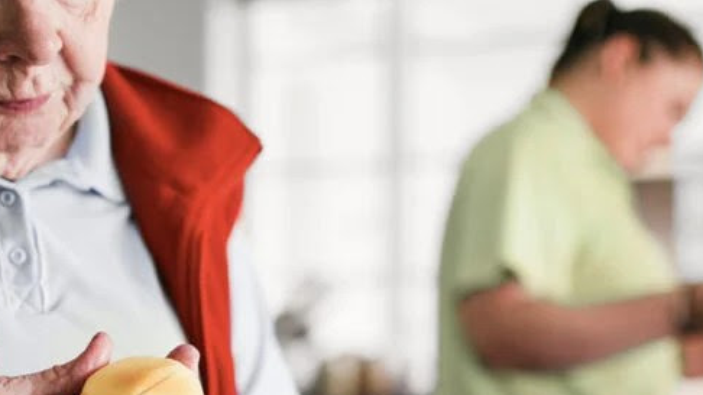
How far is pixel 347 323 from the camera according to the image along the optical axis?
17.1 feet

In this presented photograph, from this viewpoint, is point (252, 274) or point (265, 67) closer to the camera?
point (252, 274)

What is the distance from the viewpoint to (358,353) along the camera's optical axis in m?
4.69

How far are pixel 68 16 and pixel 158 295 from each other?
27 centimetres

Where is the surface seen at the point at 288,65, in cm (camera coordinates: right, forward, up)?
(-25, 535, 52)

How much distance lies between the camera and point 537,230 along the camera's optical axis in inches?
80.1

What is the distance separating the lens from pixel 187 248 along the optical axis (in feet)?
4.01

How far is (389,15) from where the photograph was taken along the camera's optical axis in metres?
5.07

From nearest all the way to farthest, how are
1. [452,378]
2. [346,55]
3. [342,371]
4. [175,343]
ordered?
[175,343] < [452,378] < [342,371] < [346,55]

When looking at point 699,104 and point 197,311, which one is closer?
point 197,311

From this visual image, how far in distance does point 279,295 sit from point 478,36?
1305 millimetres

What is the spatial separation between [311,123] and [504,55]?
2.84 ft

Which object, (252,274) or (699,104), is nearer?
(252,274)

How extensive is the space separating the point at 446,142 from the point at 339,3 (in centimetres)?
70

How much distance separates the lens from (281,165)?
5.44 metres

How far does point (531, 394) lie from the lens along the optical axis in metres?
2.12

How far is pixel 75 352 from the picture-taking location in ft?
3.77

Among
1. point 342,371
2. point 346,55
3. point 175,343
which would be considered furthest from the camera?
point 346,55

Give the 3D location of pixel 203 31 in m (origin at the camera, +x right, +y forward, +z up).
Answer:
(-0.57, 5.14, 0.63)

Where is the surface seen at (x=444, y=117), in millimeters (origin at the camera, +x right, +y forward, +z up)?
(347, 5033, 295)

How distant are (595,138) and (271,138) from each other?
328 cm

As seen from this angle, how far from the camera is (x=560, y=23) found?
4.76 meters

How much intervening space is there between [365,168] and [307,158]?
11.1 inches
